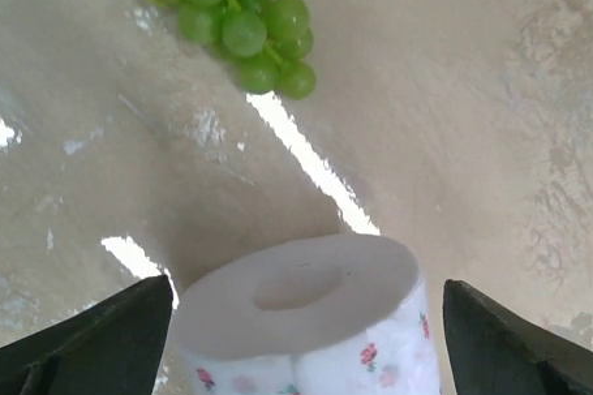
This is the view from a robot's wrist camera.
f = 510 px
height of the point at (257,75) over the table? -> 1.7 centimeters
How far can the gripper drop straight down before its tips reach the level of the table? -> 11.7 centimeters
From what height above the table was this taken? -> 24.8 centimeters
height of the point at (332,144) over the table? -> 0.0 centimeters
